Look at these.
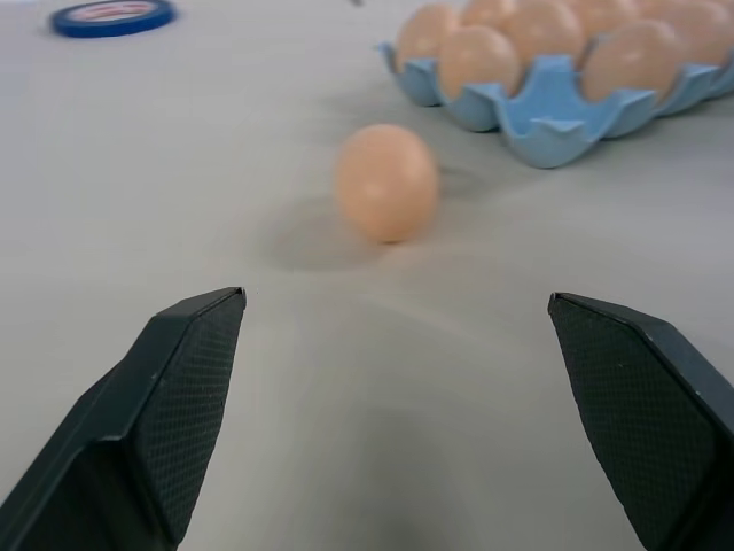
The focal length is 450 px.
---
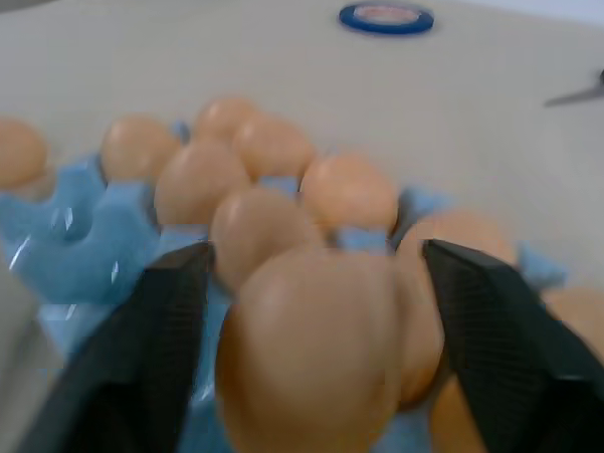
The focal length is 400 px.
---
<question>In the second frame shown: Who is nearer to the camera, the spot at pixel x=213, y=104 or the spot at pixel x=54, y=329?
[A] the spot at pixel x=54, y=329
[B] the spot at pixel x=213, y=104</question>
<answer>[A] the spot at pixel x=54, y=329</answer>
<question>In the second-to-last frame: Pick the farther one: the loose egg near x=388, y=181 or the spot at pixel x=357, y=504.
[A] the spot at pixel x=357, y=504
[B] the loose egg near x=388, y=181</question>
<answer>[B] the loose egg near x=388, y=181</answer>
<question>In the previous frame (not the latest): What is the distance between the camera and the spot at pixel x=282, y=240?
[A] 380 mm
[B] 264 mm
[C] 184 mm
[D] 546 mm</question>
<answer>[C] 184 mm</answer>
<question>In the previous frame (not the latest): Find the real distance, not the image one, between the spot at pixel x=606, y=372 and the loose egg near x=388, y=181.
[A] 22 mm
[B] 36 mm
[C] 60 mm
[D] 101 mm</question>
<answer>[D] 101 mm</answer>
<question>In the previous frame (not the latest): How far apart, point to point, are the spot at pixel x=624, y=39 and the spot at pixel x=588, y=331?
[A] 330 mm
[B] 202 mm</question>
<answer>[B] 202 mm</answer>
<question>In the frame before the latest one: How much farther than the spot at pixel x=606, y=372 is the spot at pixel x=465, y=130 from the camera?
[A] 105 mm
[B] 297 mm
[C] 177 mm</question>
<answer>[C] 177 mm</answer>
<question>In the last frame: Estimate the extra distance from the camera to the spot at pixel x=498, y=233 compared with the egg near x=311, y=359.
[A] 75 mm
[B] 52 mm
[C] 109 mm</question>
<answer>[A] 75 mm</answer>
